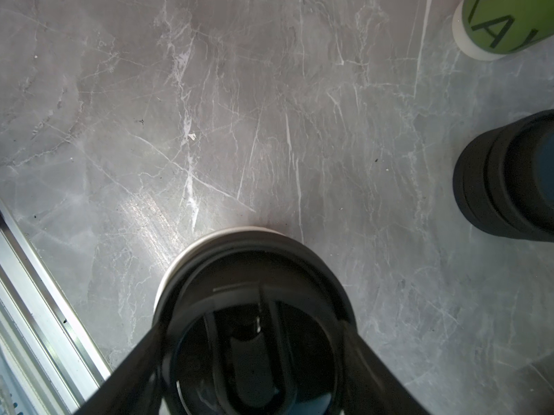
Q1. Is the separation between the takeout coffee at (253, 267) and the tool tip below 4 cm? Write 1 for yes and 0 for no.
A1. 1

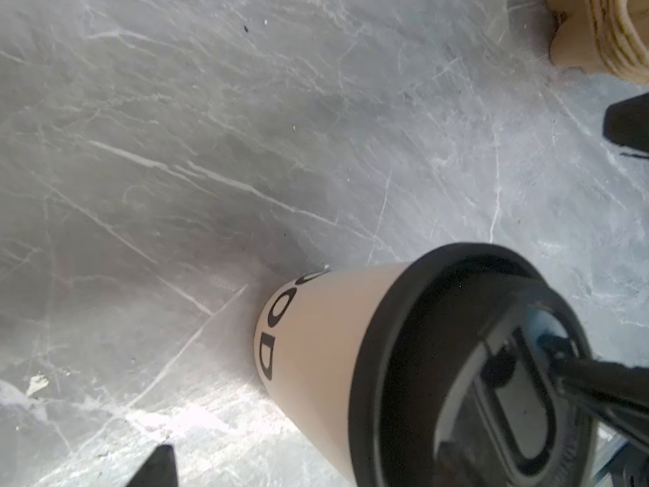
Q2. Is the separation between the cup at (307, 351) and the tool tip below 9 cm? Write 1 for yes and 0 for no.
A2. 1

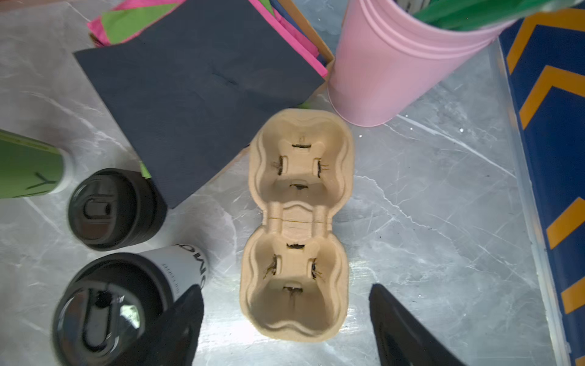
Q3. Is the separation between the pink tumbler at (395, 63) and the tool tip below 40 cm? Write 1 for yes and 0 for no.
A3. 1

